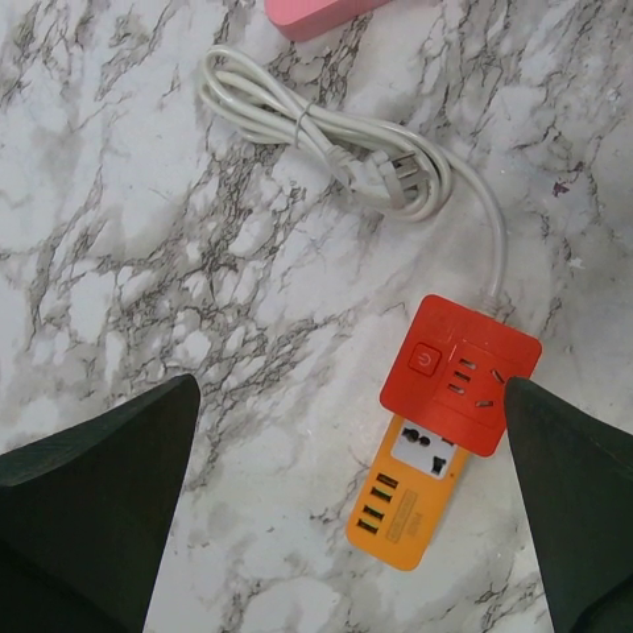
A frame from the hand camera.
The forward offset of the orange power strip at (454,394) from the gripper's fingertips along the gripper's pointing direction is 46 mm.
